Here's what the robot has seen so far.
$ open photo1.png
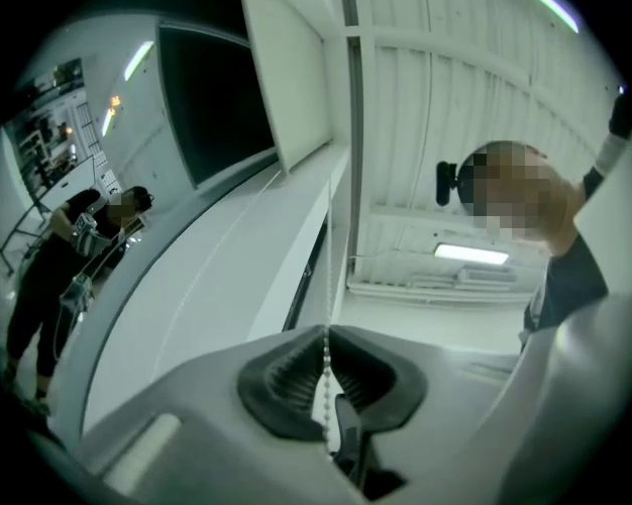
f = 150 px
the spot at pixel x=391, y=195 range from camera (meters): 1.44
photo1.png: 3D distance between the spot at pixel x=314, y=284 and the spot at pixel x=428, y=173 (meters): 1.47
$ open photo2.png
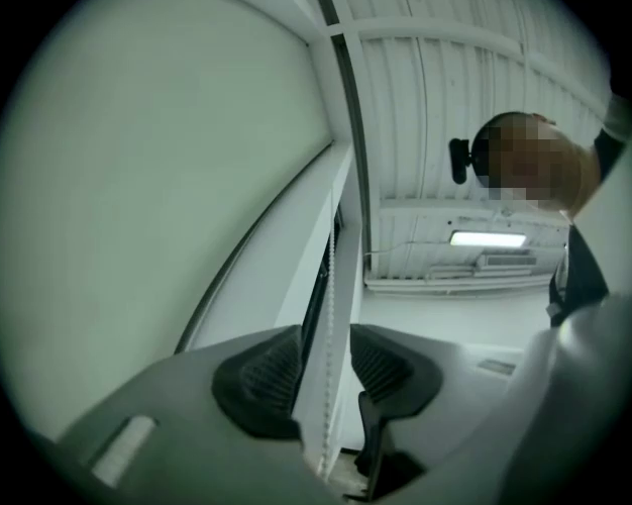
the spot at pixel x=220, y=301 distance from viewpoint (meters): 0.25
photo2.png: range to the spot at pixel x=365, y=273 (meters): 2.30
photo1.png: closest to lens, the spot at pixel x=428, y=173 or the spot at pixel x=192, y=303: spot at pixel x=192, y=303
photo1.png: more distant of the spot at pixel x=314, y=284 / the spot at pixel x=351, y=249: spot at pixel x=351, y=249
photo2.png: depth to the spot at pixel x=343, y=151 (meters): 0.74
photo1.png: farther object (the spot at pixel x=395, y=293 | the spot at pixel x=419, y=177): spot at pixel x=395, y=293
